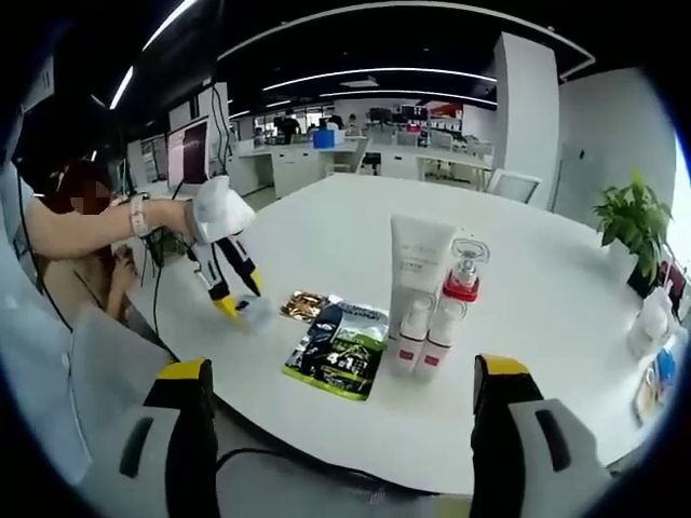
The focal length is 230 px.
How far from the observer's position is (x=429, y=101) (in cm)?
401.8

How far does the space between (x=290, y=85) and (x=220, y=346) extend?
19.592ft

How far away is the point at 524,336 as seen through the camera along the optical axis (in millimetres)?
267

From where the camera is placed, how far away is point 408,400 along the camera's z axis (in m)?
0.220

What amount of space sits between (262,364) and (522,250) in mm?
656

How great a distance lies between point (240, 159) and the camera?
3206mm

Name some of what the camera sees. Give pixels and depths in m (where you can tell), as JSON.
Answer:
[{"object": "potted plant", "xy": [632, 216]}, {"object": "perfume bottle", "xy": [461, 283], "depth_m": 0.198}, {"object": "tube", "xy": [419, 270], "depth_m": 0.207}, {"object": "gold sachet", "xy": [306, 305], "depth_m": 0.369}]

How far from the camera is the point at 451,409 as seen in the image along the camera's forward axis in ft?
0.659

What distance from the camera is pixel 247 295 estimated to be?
38.7 cm

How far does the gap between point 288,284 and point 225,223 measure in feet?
0.666

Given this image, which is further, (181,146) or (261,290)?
(181,146)

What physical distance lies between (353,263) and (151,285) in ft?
1.651

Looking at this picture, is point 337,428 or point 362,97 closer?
point 337,428

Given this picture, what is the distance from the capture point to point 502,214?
0.712 metres

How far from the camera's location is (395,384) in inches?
9.51

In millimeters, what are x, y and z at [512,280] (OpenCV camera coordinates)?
(362, 45, 388)

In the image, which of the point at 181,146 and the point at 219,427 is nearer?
the point at 219,427

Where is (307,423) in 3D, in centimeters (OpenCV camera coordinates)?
(-3.9, 18.3, 20.3)
